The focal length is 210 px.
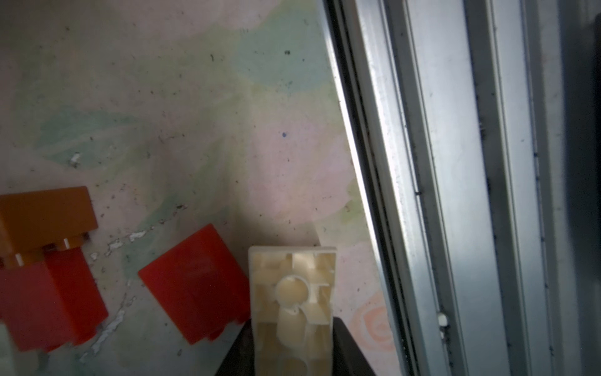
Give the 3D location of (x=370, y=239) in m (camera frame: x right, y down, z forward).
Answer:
(0.036, 0.015, 0.098)

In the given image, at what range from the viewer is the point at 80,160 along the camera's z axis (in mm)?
95

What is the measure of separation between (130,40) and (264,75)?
0.185 feet

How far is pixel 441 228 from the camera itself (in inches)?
3.80

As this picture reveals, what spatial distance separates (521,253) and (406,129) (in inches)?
3.02

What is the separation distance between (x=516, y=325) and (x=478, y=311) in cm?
2.1

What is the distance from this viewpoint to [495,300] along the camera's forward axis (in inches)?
3.97

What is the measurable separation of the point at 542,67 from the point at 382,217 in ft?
0.27

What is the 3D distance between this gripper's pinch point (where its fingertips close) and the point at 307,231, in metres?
0.04

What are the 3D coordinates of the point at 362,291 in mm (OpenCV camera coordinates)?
(33, 39, 102)

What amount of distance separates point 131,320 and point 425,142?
0.16 metres

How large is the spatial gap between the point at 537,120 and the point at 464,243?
0.06 metres

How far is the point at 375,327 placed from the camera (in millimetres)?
104

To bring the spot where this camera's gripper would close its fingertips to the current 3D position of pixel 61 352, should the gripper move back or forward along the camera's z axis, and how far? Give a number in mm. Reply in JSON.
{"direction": "forward", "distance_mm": 19}

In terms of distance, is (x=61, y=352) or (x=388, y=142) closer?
(x=388, y=142)

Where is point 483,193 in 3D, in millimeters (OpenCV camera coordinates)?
(84, -5, 93)

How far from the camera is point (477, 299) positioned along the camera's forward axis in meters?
0.10

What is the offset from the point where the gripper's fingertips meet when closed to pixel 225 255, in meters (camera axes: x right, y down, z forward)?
(-0.030, -0.029, 0.001)

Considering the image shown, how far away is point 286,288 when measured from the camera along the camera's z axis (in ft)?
0.24

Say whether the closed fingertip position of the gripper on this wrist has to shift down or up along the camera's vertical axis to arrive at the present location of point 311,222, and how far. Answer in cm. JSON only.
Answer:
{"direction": "up", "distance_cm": 4.3}

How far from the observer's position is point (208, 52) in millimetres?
87

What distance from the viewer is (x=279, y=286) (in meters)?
0.07

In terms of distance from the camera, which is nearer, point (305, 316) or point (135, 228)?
point (305, 316)

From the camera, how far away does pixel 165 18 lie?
0.09 metres
